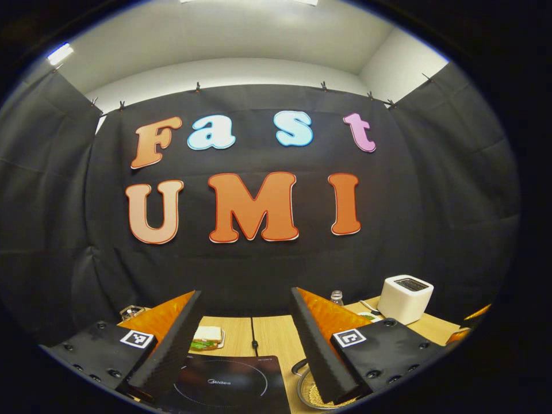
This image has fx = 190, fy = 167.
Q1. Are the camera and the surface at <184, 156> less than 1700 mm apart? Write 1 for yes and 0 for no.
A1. 1

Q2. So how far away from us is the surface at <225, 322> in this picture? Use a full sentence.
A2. The surface at <225, 322> appears at a camera distance of 53.7 cm.

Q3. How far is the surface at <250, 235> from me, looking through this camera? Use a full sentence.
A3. Seen from the camera, the surface at <250, 235> lies at a depth of 67.2 cm.

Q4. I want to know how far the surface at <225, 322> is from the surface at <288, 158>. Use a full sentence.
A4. From the surface at <225, 322> to the surface at <288, 158> it is 78.4 cm.

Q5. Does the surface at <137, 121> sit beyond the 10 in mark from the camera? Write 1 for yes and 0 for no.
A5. 1

